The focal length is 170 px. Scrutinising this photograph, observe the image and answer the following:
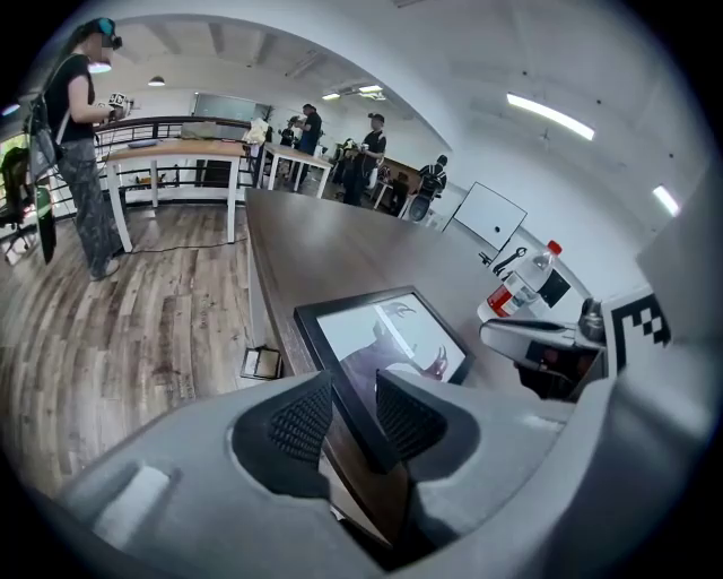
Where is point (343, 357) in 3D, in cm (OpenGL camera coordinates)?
(-1.2, -6.2, -14.4)

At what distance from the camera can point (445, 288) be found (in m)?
0.363

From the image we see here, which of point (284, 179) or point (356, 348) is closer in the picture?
point (356, 348)

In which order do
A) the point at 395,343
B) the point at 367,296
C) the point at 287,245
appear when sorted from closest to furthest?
the point at 395,343, the point at 367,296, the point at 287,245

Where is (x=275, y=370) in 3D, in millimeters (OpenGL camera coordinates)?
(-416, -420, -765)

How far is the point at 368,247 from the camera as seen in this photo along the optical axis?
0.357m

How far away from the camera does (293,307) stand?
0.572 ft

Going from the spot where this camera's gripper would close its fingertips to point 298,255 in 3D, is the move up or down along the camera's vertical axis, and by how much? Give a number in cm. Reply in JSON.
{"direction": "up", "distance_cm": 10.1}

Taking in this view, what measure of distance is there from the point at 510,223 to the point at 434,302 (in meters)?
3.611

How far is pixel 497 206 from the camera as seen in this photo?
252.4 centimetres

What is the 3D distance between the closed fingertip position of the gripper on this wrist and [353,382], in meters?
0.035

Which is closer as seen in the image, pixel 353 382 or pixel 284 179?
pixel 353 382

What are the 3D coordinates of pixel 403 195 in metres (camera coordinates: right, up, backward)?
(1.076, 2.149, -3.621)

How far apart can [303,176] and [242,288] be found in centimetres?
302.0

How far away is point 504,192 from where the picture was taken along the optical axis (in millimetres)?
2403

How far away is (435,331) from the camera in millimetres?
222

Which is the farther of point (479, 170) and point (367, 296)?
point (479, 170)

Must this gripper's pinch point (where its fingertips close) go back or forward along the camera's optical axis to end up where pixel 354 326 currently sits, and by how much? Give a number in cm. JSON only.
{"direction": "forward", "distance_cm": 6.6}

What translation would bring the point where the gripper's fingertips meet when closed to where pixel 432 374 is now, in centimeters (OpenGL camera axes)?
(7.3, -4.2, -5.5)

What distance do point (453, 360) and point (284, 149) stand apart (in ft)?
9.995

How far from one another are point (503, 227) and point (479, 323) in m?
3.517

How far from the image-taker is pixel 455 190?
3.111 m

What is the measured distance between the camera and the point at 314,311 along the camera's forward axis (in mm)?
167

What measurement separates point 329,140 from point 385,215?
5196 millimetres

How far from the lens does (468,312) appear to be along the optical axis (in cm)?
32.8

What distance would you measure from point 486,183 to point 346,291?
160.07 inches

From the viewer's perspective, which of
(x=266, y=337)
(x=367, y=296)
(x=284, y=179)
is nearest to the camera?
(x=367, y=296)
